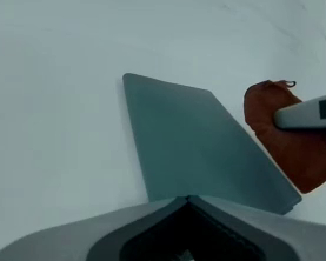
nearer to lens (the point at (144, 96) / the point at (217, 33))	point at (144, 96)
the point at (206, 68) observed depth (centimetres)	44.6
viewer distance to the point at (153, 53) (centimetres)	38.3
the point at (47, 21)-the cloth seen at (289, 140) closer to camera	cloth seen at (289, 140)
